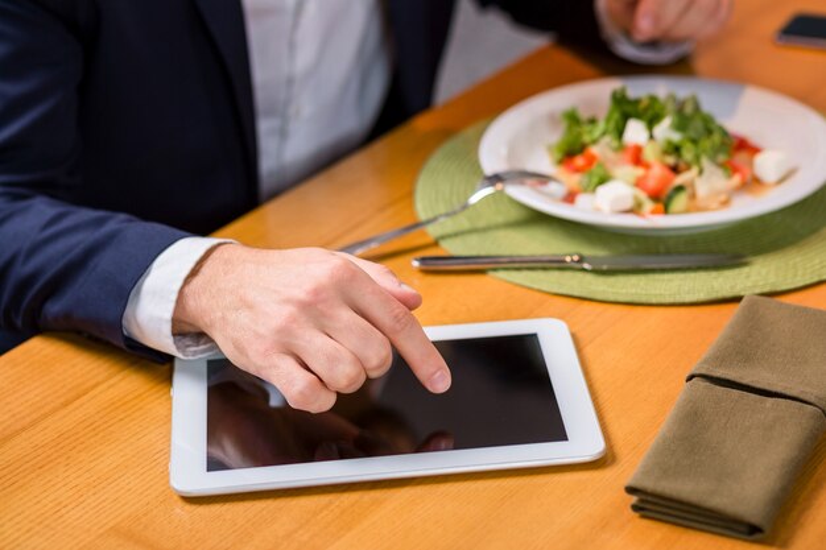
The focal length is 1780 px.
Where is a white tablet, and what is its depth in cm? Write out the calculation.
Position in the image: (392, 418)
Opposite edges: (174, 442), (586, 395)
Size in the image = √((586 - 174)² + (442 - 395)²) = 415 px
True size ≈ 23.8 cm
Depth = focal length · true size / size in the image = 1780 · 23.8 / 415 = 102.1 cm
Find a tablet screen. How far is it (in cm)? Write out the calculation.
Position in the image: (389, 410)
Opposite edges: (207, 431), (553, 392)
Size in the image = √((553 - 207)² + (431 - 392)²) = 348 px
True size ≈ 20.1 cm
Depth = focal length · true size / size in the image = 1780 · 20.1 / 348 = 102.8 cm
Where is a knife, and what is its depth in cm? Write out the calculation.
Position in the image: (575, 261)
Opposite edges: (412, 261), (744, 261)
Size in the image = 744 - 412 = 332 px
True size ≈ 21.9 cm
Depth = focal length · true size / size in the image = 1780 · 21.9 / 332 = 117.4 cm
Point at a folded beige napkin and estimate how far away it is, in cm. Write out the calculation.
Position in the image: (739, 424)
Opposite edges: (684, 524), (808, 307)
Size in the image = √((808 - 684)² + (524 - 307)²) = 250 px
True size ≈ 13.7 cm
Depth = focal length · true size / size in the image = 1780 · 13.7 / 250 = 97.5 cm
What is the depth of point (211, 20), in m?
1.297
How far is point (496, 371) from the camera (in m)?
1.056
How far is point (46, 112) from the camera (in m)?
1.199
